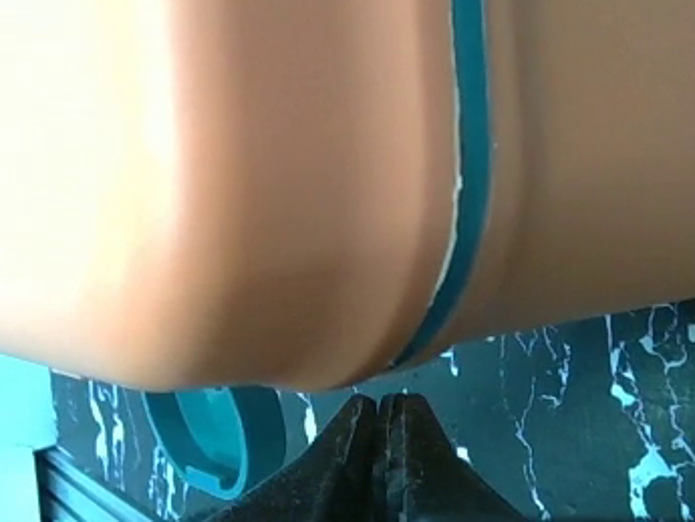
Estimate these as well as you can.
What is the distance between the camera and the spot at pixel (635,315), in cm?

I'd estimate 20.3 cm.

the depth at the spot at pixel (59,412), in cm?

The camera is 67.1 cm from the spot at pixel (59,412).

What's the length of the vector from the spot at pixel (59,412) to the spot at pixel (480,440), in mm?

Looks like 507 mm.

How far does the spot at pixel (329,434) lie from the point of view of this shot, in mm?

Around 120 mm.

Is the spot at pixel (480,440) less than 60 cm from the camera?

yes

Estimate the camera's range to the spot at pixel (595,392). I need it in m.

0.215 m or so.

